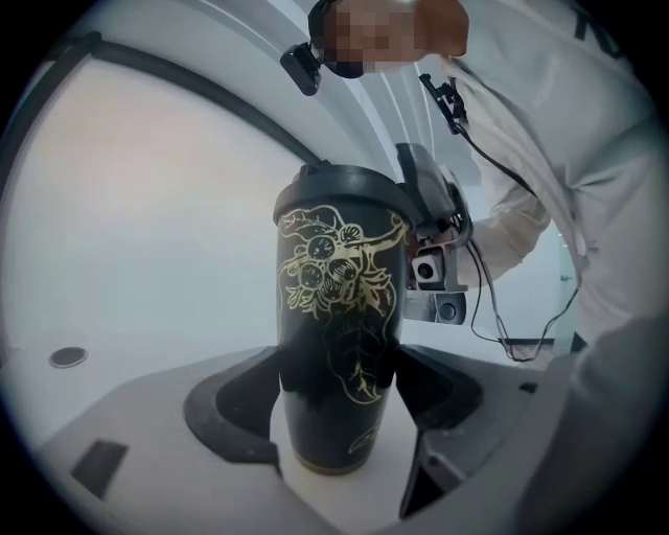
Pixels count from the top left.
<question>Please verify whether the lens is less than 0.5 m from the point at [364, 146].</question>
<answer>no</answer>
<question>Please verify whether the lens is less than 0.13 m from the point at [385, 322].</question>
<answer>yes</answer>
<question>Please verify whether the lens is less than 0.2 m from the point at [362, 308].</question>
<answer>yes</answer>
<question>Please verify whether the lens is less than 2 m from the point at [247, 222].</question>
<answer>yes</answer>
